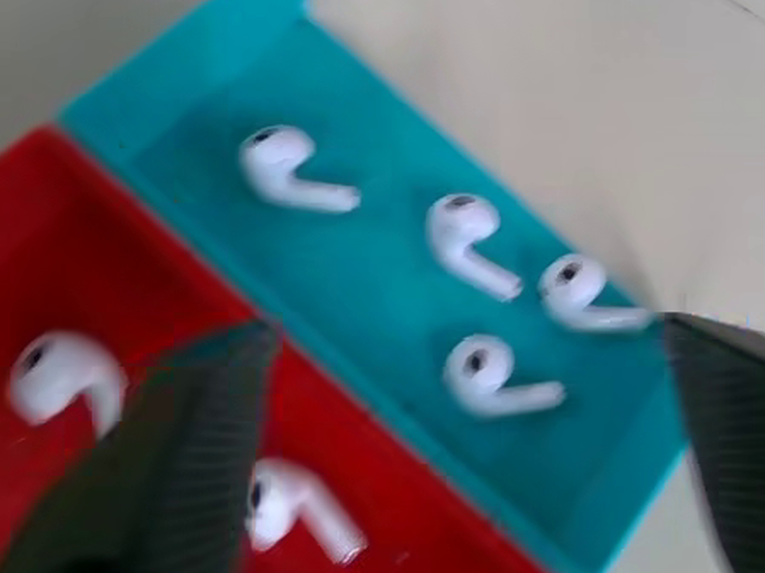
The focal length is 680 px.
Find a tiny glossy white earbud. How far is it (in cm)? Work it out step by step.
Pixel: (483, 362)
Endpoints: (451, 351), (535, 412)
Span in the image = √((535 − 451)² + (412 − 351)²) = 104 px
True span ≈ 2.7 cm
Depth = focal length × true span ÷ span in the image = 680 × 2.7 ÷ 104 = 17.7 cm
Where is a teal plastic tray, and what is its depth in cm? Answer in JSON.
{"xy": [569, 476], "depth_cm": 16.9}
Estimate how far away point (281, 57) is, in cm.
19.1
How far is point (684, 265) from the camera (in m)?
0.199
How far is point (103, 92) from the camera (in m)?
0.150
